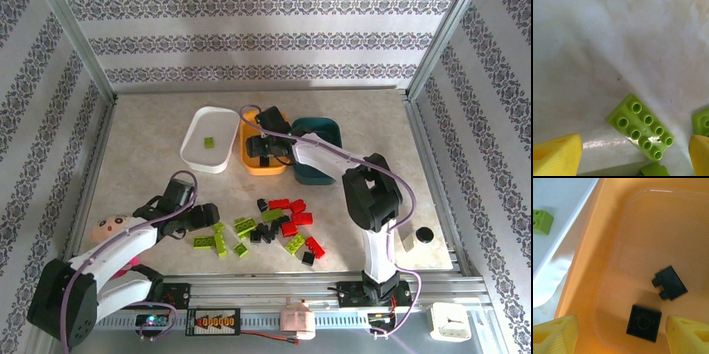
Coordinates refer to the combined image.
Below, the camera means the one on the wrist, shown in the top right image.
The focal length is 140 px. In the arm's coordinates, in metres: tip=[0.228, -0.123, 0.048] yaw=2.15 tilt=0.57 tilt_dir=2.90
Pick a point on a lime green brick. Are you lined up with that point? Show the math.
Lime green brick: pixel (640, 126)
Going straight down, the gripper lands at: (622, 129)
Error right in the image: about 0.017 m
Error up in the image: about 0.000 m
Image right, in the arm's axes = (cos(yaw), sin(yaw)) = (cos(2.15), sin(2.15)) = (-0.547, 0.837)
Image up, in the arm's axes = (-sin(yaw), cos(yaw)) = (-0.837, -0.547)
Move = error right * image right + error up * image up = 0.017 * (-0.547, 0.837) + 0.000 * (-0.837, -0.547) = (-0.009, 0.014) m
Target = tip + move = (0.228, -0.123) + (-0.009, 0.014) = (0.219, -0.109) m
Length of the move = sqrt((-0.009)^2 + 0.014^2) = 0.017 m
Lined up (within 0.02 m)? 0.017 < 0.02, so yes
